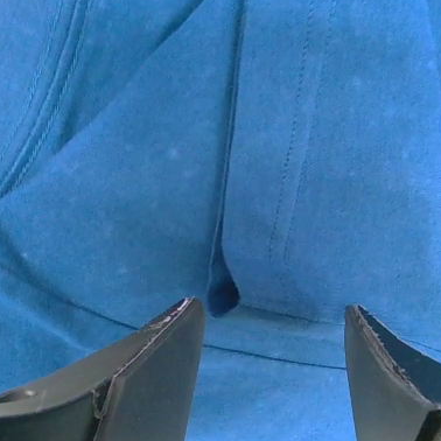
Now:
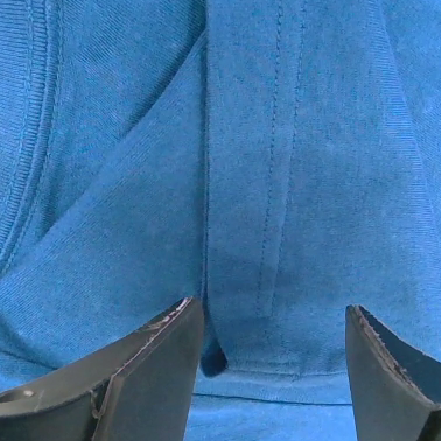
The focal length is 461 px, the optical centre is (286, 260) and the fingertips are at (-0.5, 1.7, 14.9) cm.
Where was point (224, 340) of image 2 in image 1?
[237, 275]
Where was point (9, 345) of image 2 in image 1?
[13, 264]
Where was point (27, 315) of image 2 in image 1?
[34, 235]
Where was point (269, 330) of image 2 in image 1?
[281, 273]
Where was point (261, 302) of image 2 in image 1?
[274, 244]
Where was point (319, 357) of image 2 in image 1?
[329, 306]
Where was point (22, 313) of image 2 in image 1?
[29, 232]
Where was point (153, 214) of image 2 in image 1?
[176, 133]
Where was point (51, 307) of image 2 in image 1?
[61, 228]
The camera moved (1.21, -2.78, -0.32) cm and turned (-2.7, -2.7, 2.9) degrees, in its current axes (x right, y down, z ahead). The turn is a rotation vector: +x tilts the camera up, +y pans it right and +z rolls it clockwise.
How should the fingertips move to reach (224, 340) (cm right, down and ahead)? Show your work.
Match in image 1: (237, 275)
Lens distortion: small
With the camera's turn undone = (237, 275) rotated by (2.7, 2.7, -2.9) degrees = (259, 255)
Parallax in y = 255 - 340 = -85 px
Pixels from centre = 255 - 260 = -5 px
Depth = (focal length · move down - pixels from centre · move ahead) / parallax = (461 · (-2.78) - (-5) · (-0.32)) / (-85) = (-1281.58 - 1.6) / (-85) = -1283.18 / (-85) = 15.1 cm
Right of the camera = (x - centre x) · depth / focal length = (224 - 286) · 15.1 / 461 = -2.0 cm
Down from the camera = (y - centre y) · depth / focal length = (340 - 260) · 15.1 / 461 = 2.6 cm
Offset = (right, down, depth) - fingertips = (-2.0, 2.6, 15.1) - (-0.5, 1.7, 14.9) = (-1.5, 0.9, 0.2) cm
Between the fingers? yes
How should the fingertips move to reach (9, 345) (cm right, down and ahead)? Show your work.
Match in image 1: (13, 264)
Lens distortion: small
With the camera's turn undone = (13, 264) rotated by (2.7, 2.7, -2.9) degrees = (42, 255)
Parallax in y = 255 - 345 = -90 px
Pixels from centre = 255 - 260 = -5 px
Depth = (focal length · move down - pixels from centre · move ahead) / parallax = (461 · (-2.78) - (-5) · (-0.32)) / (-90) = (-1281.58 - 1.6) / (-90) = -1283.18 / (-90) = 14.3 cm
Right of the camera ≈ -8.8 cm
Down from the camera ≈ 2.7 cm
Offset = (right, down, depth) - fingertips = (-8.8, 2.7, 14.3) - (-0.5, 1.7, 14.9) = (-8.3, 1.0, -0.6) cm
Between the fingers? no
